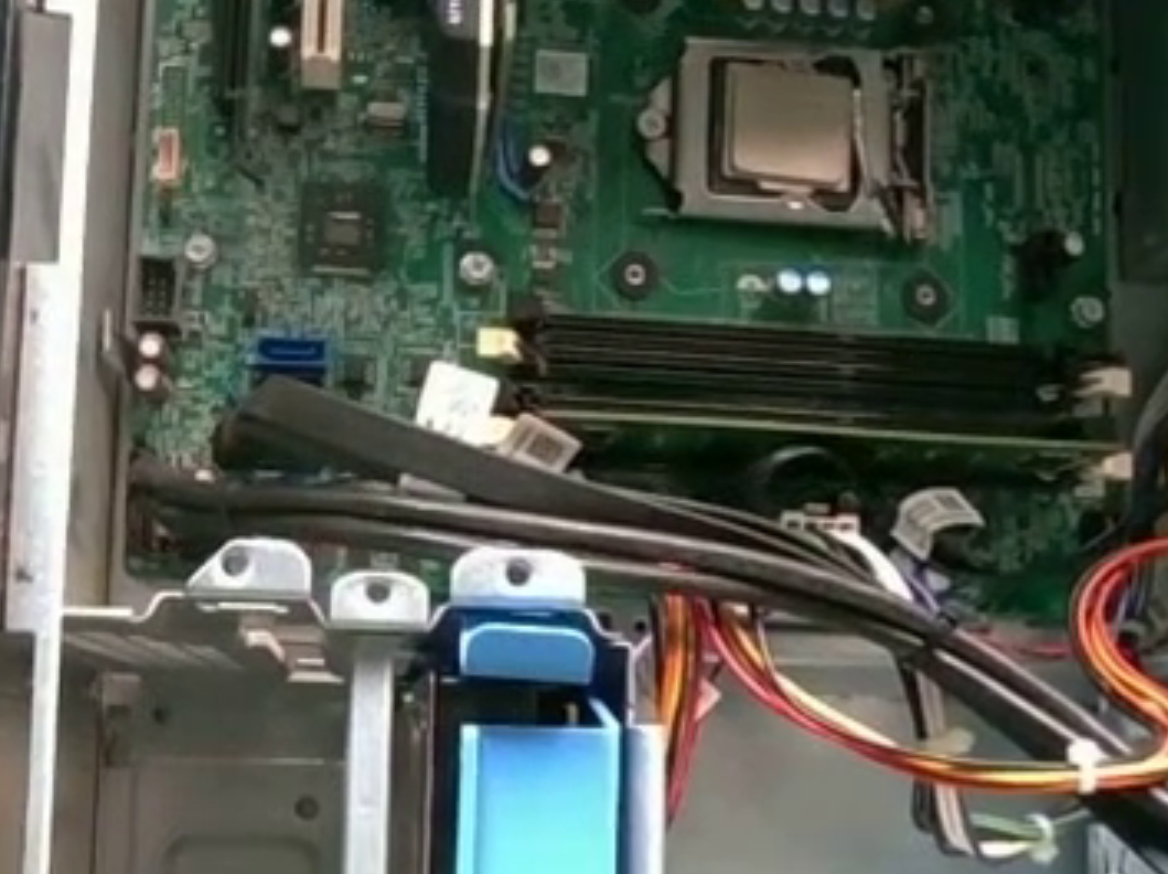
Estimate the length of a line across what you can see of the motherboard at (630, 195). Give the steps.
True size ≈ 24.2 cm
Endpoints: (144, 193), (1107, 198)
Size in pixels = √((1107 − 144)² + (198 − 193)²) = 963 px
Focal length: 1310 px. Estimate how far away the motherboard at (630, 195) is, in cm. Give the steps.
Depth = focal length × true size / size in pixels = 1310 × 24.2 / 963 = 32.9 cm
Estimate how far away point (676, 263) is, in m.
0.32
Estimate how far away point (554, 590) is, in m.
0.17
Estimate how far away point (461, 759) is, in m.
0.16
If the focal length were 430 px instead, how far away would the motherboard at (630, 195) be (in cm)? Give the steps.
Depth = focal length × true size / size in pixels = 430 × 24.2 / 963 = 10.8 cm
